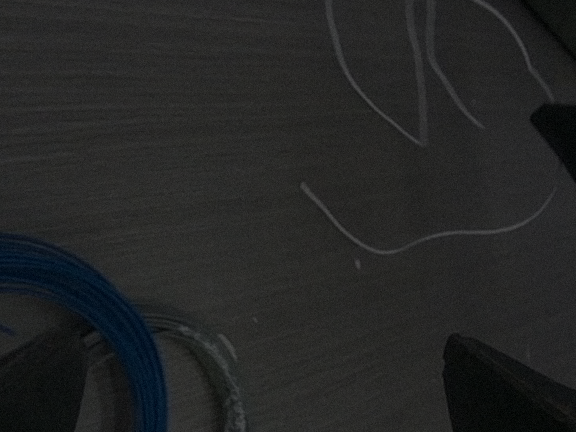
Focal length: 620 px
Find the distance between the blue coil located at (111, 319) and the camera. Roughly 247 mm.
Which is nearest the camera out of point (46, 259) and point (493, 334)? The nearer one is point (46, 259).
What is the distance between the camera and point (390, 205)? About 391 mm from the camera.
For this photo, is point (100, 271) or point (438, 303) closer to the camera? Point (100, 271) sits closer.
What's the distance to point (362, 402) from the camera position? It's about 354 mm away.
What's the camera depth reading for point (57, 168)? Around 266 mm.
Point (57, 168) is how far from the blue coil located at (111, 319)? Just about 71 mm.
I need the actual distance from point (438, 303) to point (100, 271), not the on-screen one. roughly 229 mm
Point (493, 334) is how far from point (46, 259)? Around 323 mm, point to point.
